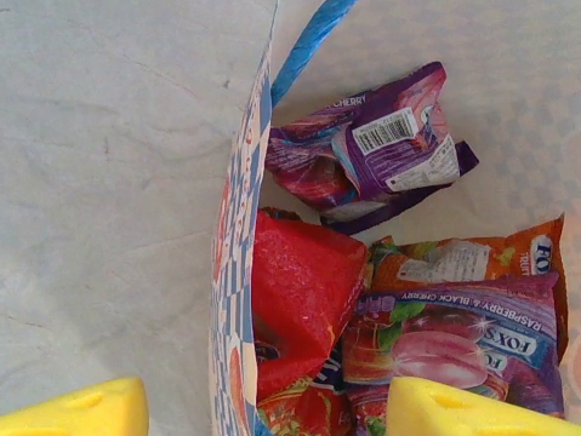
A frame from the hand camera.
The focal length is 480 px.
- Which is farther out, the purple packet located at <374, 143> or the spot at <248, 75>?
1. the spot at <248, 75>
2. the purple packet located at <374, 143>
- 1. the spot at <248, 75>
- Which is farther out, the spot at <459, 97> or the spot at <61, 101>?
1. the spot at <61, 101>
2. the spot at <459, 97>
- 1. the spot at <61, 101>
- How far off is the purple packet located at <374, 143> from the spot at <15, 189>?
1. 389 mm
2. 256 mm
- 2. 256 mm
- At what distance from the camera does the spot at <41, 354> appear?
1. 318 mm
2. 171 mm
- 1. 318 mm
